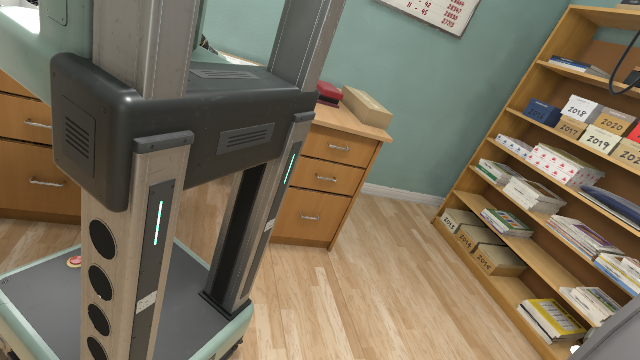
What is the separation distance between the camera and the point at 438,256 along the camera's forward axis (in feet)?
7.149

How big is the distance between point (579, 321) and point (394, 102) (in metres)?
1.704

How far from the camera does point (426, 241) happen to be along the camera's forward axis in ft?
7.534

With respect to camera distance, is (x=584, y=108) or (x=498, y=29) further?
(x=498, y=29)

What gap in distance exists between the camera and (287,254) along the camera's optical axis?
167.3 cm

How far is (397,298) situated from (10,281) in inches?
60.42

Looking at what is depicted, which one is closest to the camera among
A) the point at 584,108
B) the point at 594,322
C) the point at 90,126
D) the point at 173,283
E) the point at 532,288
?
the point at 90,126

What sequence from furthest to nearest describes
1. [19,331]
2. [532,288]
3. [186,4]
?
1. [532,288]
2. [19,331]
3. [186,4]

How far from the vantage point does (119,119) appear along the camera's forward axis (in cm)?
35.2

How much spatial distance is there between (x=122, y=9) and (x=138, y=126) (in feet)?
0.409

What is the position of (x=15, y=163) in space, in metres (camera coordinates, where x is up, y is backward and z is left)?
(0.060, -1.157, 1.115)

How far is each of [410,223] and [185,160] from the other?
7.269 feet

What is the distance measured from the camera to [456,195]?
8.030ft

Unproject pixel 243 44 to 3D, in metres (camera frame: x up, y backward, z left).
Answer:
(0.774, -1.804, 0.437)

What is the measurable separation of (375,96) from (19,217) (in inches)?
77.87

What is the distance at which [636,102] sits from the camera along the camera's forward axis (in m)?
1.714

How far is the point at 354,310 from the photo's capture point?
4.941ft

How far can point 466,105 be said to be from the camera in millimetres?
2405

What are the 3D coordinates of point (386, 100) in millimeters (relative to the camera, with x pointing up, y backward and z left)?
(558, -2217, -466)

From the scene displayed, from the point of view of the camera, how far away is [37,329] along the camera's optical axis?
76.3cm

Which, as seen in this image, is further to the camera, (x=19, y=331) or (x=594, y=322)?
(x=594, y=322)

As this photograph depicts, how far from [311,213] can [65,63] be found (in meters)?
1.321

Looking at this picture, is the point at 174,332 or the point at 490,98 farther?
the point at 490,98
